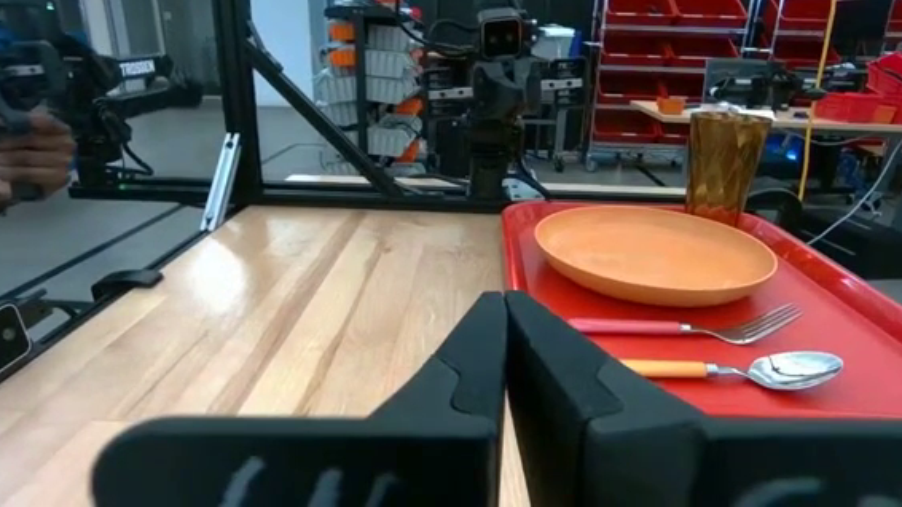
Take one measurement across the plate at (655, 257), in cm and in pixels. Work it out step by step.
Physical span ~ 23.1 cm
Edge pixels: (537, 240), (772, 273)
Apparent span = sqrt((772 - 537)**2 + (273 - 240)**2) = 237 px
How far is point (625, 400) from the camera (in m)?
0.061
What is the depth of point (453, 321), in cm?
46.2
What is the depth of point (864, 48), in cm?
319.2
